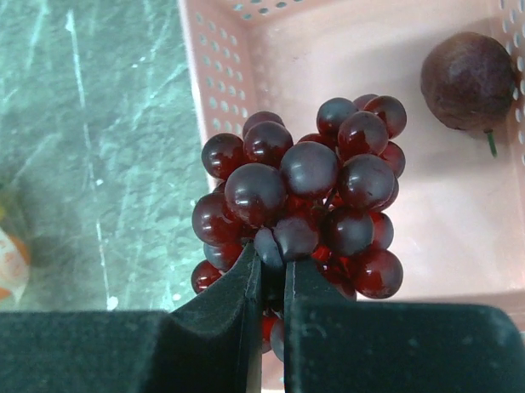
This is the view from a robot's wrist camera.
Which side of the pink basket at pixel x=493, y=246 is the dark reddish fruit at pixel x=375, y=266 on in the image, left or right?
left

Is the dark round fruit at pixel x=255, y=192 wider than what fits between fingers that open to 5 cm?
Nope

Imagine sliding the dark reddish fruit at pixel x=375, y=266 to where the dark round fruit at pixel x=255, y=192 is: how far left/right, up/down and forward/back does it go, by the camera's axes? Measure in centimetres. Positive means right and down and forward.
-4.1, -2.6, -0.9

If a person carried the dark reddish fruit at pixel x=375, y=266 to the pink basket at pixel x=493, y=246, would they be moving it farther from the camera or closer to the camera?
farther

